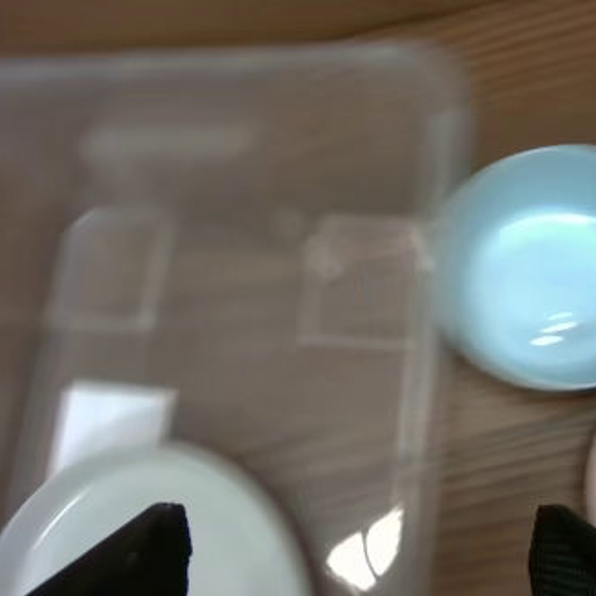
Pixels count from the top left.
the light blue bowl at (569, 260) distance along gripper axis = 23 cm.
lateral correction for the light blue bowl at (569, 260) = Right.
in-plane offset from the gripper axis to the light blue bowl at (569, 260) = Right 12 cm, down 3 cm.
